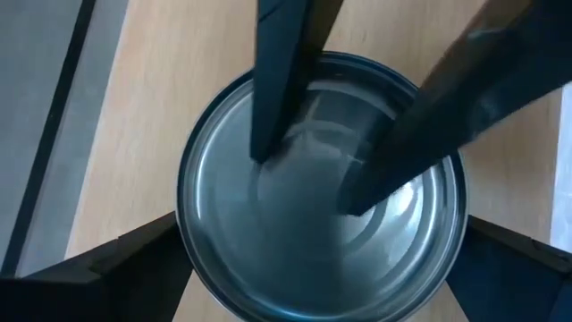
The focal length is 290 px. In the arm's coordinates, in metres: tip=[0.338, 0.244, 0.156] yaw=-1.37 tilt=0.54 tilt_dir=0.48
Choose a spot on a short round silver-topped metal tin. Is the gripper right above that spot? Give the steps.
Short round silver-topped metal tin: pixel (322, 188)
Where the gripper would land: (315, 214)
Offset right in the image ≈ 0.004 m
Offset up in the image ≈ 0.006 m
Image right, in the arm's axes = (cos(yaw), sin(yaw)) = (cos(-1.37), sin(-1.37)) = (0.199, -0.980)
Image up, in the arm's axes = (-sin(yaw), cos(yaw)) = (0.980, 0.199)
Move = offset right · image right + offset up · image up = 0.004 · (0.199, -0.980) + 0.006 · (0.980, 0.199) = (0.007, -0.003) m
New position = tip + move = (0.338, 0.244) + (0.007, -0.003) = (0.345, 0.241) m
Length of the move = √(0.007² + (-0.003)²) = 0.008 m
Lined up (within 0.02 m)? 0.008 < 0.02, so yes
